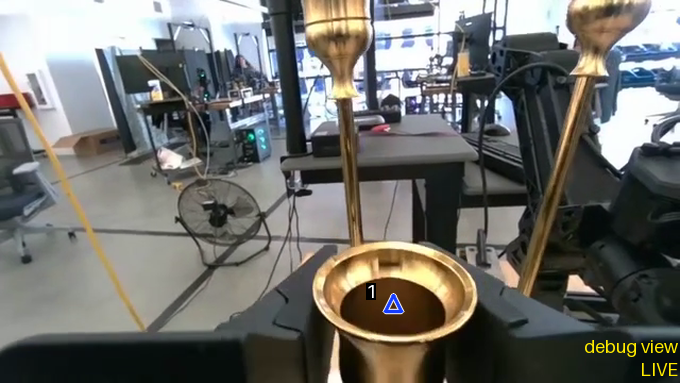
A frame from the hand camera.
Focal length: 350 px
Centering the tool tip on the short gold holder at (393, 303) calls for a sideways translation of 0.3 cm to the right.
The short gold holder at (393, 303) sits 9.0 cm from the camera.
